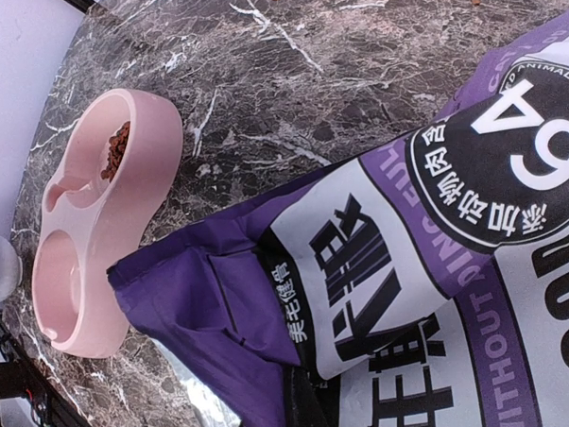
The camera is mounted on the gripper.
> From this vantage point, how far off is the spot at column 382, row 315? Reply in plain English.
Along the camera's viewing axis, the spot at column 382, row 315 is 3.3 inches out.
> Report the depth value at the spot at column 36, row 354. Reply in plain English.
The spot at column 36, row 354 has a depth from the camera of 14.6 inches.
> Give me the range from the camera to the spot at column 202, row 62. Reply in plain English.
From where the picture was taken, the spot at column 202, row 62 is about 12.2 inches away.
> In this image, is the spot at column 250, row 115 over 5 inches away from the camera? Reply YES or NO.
YES
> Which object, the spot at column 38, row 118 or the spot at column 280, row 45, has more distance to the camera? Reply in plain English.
For the spot at column 38, row 118 versus the spot at column 280, row 45, the deeper object is the spot at column 38, row 118.
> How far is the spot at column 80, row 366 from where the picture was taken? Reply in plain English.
Along the camera's viewing axis, the spot at column 80, row 366 is 12.4 inches out.
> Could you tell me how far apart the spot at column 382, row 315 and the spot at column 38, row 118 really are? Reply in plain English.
The estimated distance from the spot at column 38, row 118 to the spot at column 382, row 315 is 28.5 inches.
